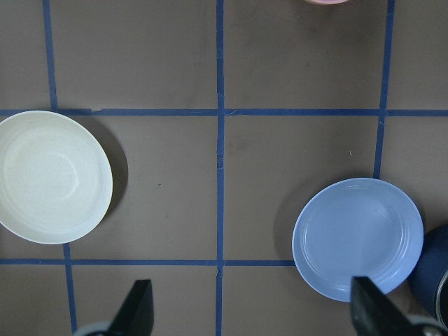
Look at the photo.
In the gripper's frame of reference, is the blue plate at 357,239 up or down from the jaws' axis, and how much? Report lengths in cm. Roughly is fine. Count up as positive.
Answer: -9
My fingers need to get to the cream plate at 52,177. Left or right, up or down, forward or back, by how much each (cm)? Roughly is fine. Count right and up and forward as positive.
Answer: (-28, +1, +34)
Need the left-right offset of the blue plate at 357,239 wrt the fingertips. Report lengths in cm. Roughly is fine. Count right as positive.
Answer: +19
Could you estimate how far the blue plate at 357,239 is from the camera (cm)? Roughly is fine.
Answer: 51
